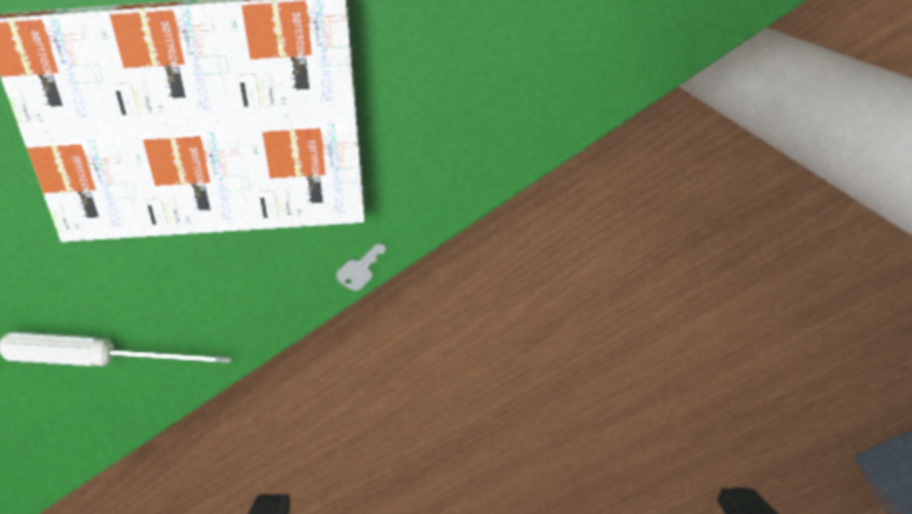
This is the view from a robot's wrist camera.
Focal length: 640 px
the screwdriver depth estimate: 40.9 cm
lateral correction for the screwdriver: 21.9 cm left
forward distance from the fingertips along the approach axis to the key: 24.7 cm
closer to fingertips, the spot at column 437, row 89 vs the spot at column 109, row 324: the spot at column 437, row 89
